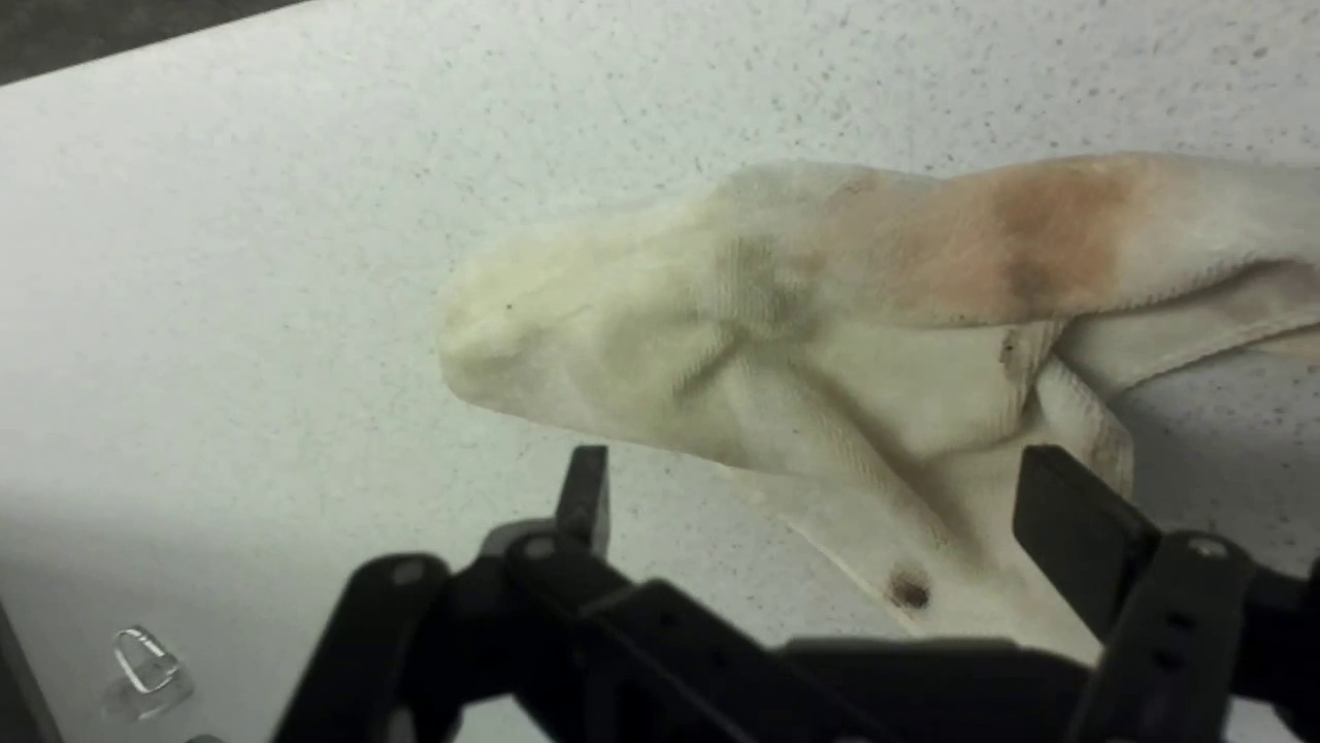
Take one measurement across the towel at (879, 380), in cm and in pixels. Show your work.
Physical span ≈ 15.6 cm
Opposite edges: (879, 170), (879, 601)
Apparent span = 601 − 170 = 431 px
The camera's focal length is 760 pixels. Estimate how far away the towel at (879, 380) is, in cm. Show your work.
Distance = focal length × physical span / apparent span = 760 × 15.6 / 431 = 27.5 cm
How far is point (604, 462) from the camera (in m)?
0.144
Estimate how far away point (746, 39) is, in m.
0.240
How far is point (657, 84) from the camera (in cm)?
25.7
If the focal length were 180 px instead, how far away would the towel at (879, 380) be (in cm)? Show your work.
Distance = focal length × physical span / apparent span = 180 × 15.6 / 431 = 6.5 cm
